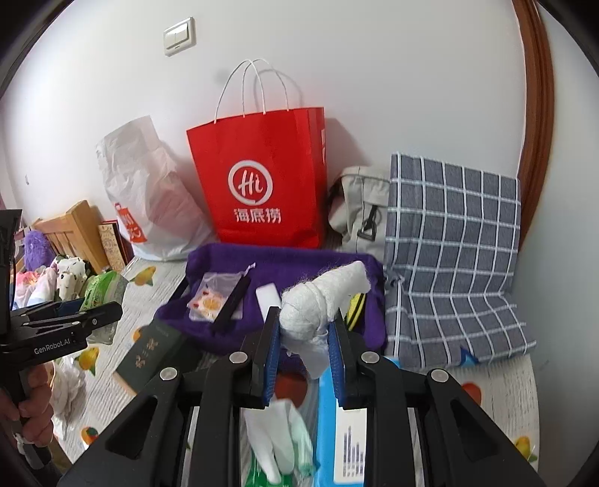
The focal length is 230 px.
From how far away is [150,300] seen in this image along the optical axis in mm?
389

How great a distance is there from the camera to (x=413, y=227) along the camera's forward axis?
306mm

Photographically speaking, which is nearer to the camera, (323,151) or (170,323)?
(170,323)

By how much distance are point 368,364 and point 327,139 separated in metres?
0.446

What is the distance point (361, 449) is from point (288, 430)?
75mm

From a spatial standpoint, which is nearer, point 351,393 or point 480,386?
point 351,393

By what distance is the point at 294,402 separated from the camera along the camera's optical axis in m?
0.246

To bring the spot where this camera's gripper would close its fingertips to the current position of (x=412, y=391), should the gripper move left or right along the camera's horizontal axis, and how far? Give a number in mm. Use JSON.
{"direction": "right", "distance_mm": 34}

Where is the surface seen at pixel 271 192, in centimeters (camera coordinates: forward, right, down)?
(38.6, -5.6, -10.8)

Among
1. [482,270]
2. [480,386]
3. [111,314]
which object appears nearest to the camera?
[111,314]

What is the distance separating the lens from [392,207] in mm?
310

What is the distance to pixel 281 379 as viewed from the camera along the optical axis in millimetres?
272

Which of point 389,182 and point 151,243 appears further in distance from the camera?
point 151,243

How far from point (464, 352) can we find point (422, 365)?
67 millimetres

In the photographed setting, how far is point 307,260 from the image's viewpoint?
419 mm

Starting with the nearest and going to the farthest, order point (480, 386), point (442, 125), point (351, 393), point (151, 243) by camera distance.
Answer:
point (351, 393), point (480, 386), point (442, 125), point (151, 243)

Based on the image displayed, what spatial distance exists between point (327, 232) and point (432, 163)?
0.252 metres

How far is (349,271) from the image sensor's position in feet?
0.452

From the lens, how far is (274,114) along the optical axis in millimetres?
303

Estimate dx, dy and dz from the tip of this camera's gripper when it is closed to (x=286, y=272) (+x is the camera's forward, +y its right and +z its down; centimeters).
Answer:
(29.3, -3.4, -0.3)

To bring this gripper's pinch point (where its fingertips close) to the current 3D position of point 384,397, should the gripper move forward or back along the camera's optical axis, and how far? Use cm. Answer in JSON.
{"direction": "back", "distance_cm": 7.6}

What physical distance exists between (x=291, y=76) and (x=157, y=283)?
0.510 metres

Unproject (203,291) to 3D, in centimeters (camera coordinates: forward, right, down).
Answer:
(37.0, -17.6, 6.3)

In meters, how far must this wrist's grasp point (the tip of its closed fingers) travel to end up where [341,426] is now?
0.138

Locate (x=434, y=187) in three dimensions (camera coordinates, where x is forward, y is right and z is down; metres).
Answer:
(0.294, 0.192, -0.099)

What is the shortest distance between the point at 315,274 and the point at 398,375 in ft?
1.151

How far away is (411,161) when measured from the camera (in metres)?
0.295
